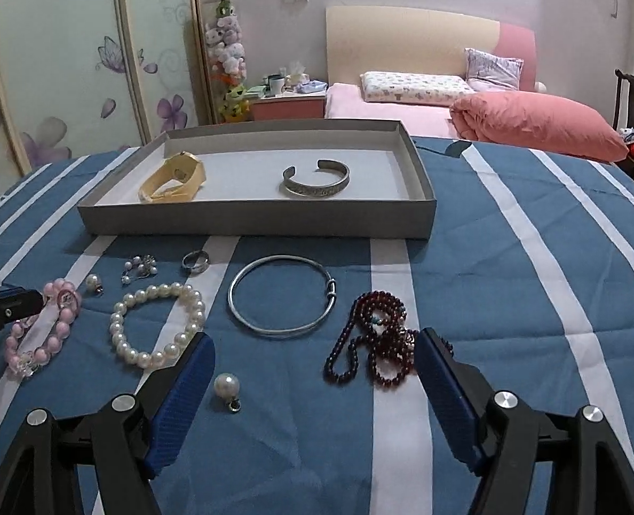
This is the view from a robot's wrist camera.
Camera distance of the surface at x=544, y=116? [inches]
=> Around 35.8 in.
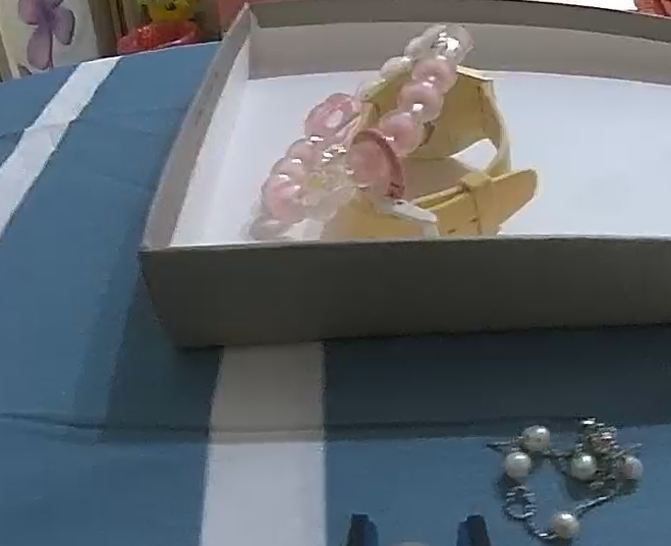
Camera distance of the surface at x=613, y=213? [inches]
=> Around 8.1 in.
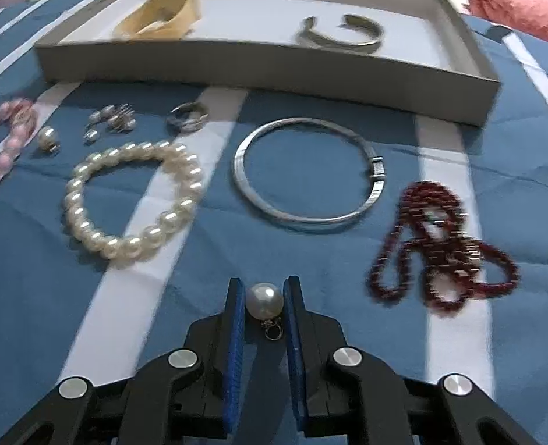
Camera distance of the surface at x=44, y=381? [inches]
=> Around 4.2 in.
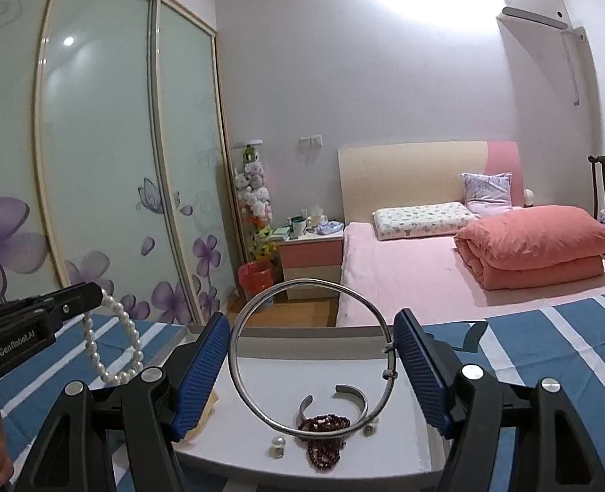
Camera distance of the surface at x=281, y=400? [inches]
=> Around 11.2 in.
